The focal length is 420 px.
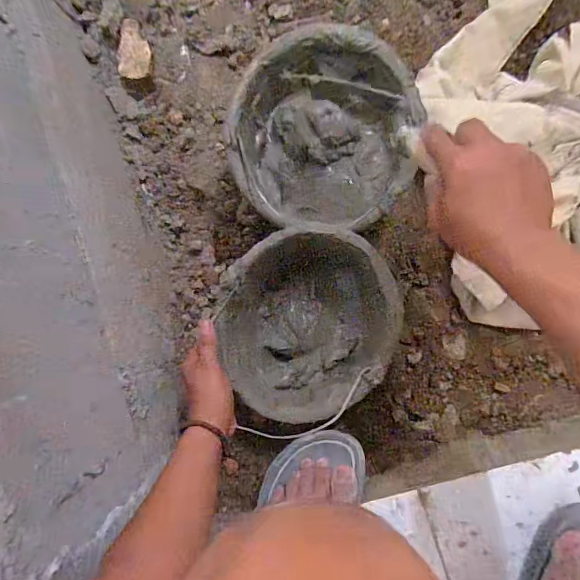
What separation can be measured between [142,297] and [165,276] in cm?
9.0

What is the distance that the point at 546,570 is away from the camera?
44.8 centimetres

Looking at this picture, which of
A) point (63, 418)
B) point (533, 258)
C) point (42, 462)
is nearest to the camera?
point (533, 258)

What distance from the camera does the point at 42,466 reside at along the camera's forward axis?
362 millimetres

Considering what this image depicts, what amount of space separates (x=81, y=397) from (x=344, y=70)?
1.656ft

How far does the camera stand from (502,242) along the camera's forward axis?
0.32 m

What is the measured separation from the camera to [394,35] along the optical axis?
27.62 inches

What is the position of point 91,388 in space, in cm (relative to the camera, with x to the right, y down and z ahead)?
(-21.7, 10.8, 46.3)

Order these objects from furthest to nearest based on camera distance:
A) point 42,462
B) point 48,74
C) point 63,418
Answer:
point 48,74 → point 63,418 → point 42,462

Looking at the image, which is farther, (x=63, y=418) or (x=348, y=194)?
(x=348, y=194)

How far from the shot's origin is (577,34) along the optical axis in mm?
615

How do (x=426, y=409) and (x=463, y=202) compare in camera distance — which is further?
(x=426, y=409)

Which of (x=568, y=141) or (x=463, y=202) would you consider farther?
(x=568, y=141)

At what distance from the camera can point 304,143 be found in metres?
0.59

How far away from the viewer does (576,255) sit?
30.0cm

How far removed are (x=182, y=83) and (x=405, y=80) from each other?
0.40 meters

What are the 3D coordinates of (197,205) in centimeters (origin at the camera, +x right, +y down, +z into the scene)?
(-16.2, -14.7, 73.9)

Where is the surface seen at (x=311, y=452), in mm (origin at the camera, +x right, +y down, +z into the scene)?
(26, 199, 517)

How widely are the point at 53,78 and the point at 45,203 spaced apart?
0.23m

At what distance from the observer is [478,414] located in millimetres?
603

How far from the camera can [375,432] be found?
63.4 centimetres

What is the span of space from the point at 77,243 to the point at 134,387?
0.643 ft

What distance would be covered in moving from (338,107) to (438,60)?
228mm
